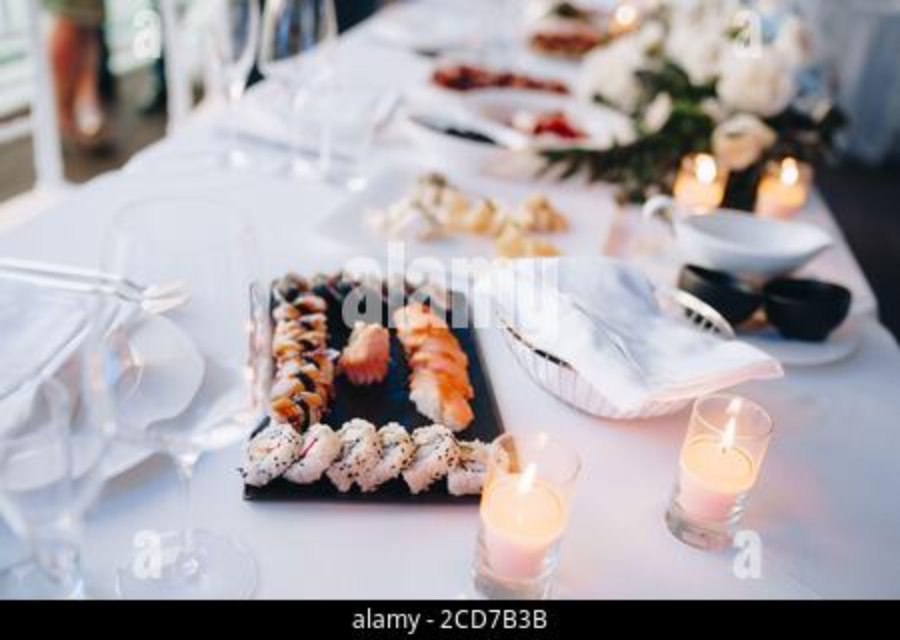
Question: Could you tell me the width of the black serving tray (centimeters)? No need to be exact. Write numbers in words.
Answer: Eighteen centimetres.

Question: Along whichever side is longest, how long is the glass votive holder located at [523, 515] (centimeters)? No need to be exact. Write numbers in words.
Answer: Nine centimetres.

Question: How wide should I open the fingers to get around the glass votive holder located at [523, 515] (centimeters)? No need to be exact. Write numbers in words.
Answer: Five centimetres.

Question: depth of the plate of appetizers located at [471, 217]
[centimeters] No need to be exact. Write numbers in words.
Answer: One hundred fourteen centimetres.

